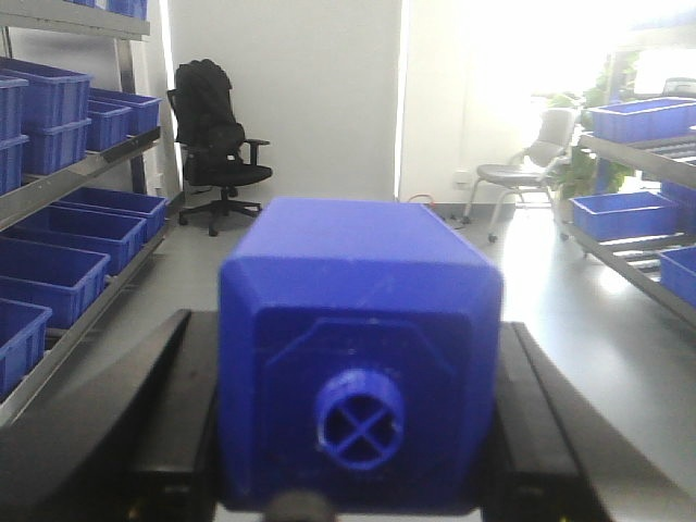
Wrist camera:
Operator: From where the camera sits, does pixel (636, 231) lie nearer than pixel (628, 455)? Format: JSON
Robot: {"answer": false}
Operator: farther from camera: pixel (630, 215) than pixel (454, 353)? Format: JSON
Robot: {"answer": true}
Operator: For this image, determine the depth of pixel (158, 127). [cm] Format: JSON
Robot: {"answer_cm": 293}
